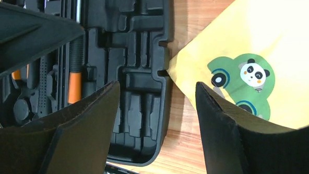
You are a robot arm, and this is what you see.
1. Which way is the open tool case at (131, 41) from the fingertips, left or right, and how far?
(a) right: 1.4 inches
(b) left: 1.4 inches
(b)
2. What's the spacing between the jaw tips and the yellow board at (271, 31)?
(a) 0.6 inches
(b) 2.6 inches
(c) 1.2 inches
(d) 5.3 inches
(d)
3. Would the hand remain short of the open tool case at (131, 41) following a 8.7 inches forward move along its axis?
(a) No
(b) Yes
(a)
